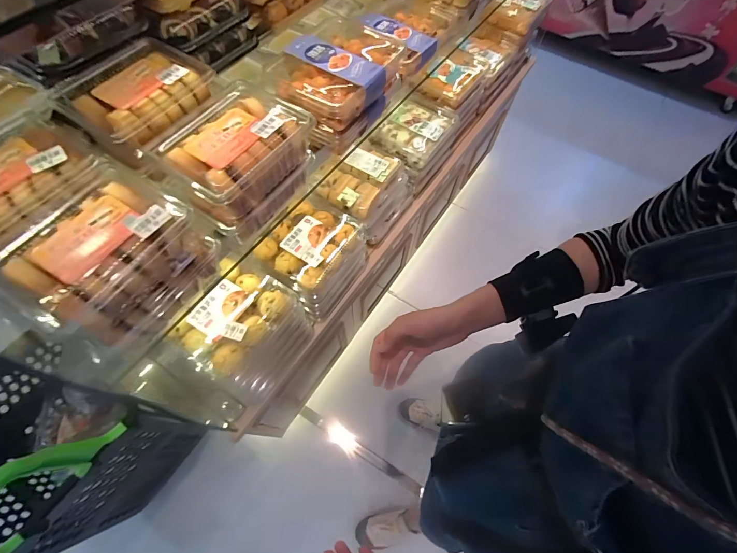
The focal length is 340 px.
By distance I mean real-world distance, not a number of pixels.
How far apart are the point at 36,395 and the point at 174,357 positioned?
0.70 m

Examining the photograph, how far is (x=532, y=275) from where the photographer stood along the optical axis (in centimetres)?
39.9

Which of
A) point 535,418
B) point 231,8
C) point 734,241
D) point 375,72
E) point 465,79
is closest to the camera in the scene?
point 734,241

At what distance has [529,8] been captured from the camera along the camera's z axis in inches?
45.17

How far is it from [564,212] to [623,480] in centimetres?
207.2

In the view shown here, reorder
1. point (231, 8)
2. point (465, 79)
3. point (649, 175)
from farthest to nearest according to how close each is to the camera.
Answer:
point (649, 175) → point (465, 79) → point (231, 8)

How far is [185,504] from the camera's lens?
47.32 inches

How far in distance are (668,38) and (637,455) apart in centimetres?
266.6

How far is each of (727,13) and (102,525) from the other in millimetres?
3271

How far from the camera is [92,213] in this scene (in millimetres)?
400

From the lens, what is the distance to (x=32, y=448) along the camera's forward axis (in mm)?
989

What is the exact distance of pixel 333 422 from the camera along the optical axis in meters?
1.29

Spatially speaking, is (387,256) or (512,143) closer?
(387,256)

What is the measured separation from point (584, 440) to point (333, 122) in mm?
534

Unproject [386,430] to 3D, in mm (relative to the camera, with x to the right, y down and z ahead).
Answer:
(67, 573, 1266)

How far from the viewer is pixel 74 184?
0.44 metres

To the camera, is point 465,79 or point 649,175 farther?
point 649,175

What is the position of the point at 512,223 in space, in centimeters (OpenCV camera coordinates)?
(83.0, -30.4, 195.0)

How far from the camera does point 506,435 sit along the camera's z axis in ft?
1.39

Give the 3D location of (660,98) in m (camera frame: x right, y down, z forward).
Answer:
(1.783, -1.084, 2.064)

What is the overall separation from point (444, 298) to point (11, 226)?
157.8cm

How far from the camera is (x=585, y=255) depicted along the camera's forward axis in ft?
1.32

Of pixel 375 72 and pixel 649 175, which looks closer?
pixel 375 72
